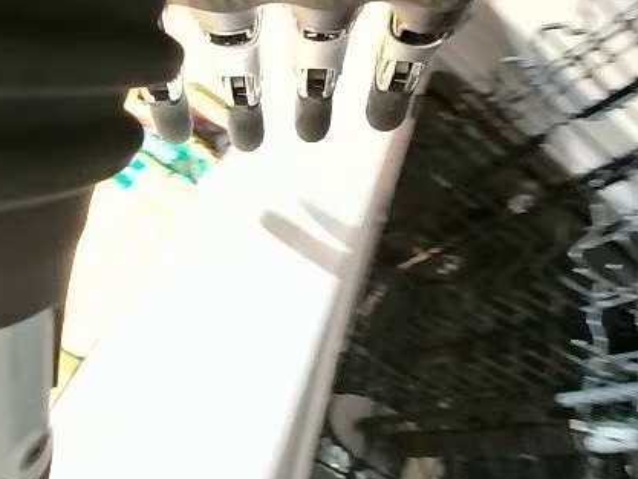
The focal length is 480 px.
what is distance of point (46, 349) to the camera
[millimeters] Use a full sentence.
The distance between the lens and point (46, 349) is 64 millimeters.
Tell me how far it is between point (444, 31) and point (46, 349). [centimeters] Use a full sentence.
The 3D distance between point (444, 31) and point (46, 349) comes to 10.9 centimeters.
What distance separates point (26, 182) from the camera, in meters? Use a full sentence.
The range from the camera to point (26, 182) is 0.049 meters.
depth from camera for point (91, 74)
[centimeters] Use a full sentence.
Point (91, 74) appears at a camera distance of 5.3 centimeters.
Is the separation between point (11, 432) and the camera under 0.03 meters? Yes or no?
no
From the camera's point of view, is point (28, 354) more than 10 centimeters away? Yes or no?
no
